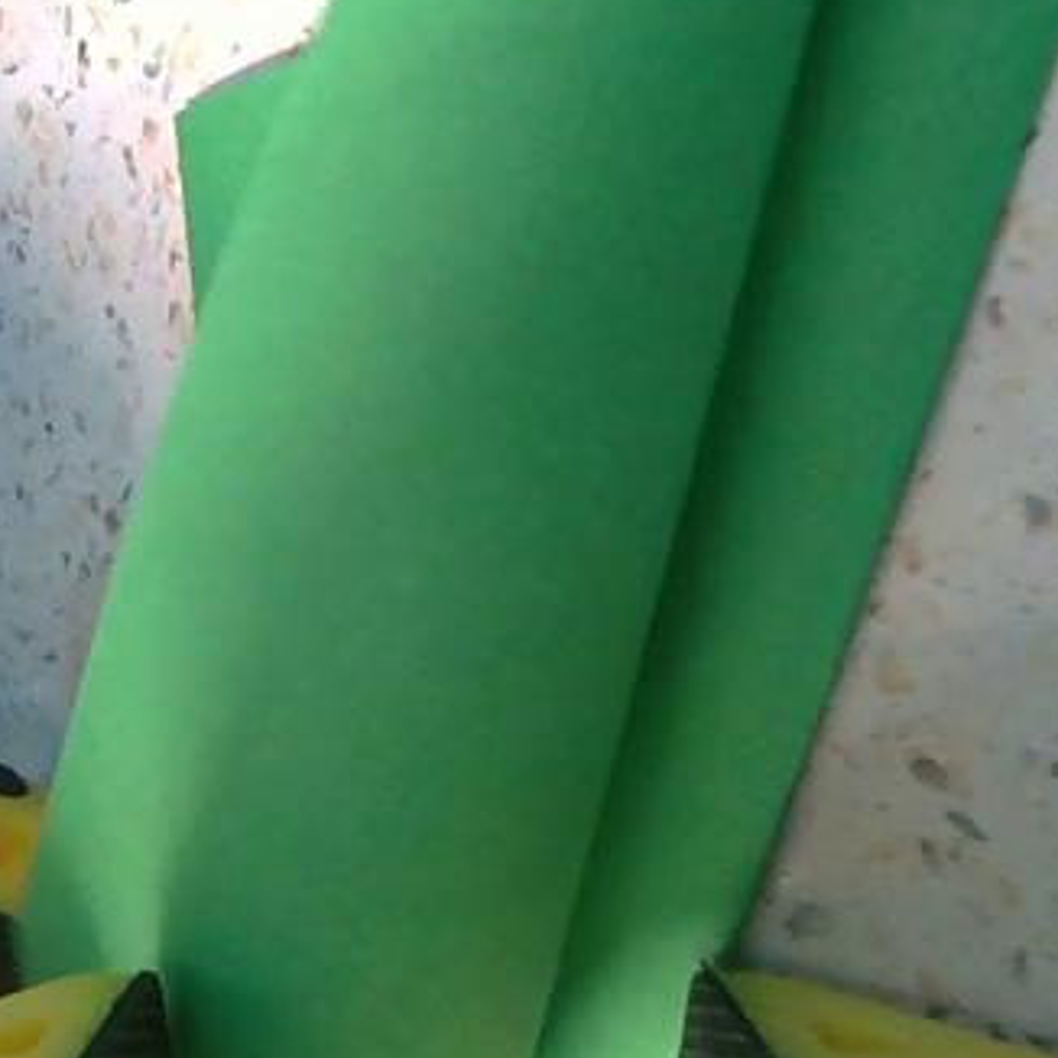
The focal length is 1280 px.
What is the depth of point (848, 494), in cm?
7.9
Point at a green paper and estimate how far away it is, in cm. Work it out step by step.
Pixel: (332, 777)
Edges: (157, 456), (658, 591)
Size in the image = sqrt((658 - 157)^2 + (591 - 456)^2) = 519 px
Physical size ≈ 3.4 cm
Depth = focal length * physical size / size in the image = 1280 * 3.4 / 519 = 8.4 cm
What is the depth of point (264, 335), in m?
0.08
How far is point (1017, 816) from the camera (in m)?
0.08
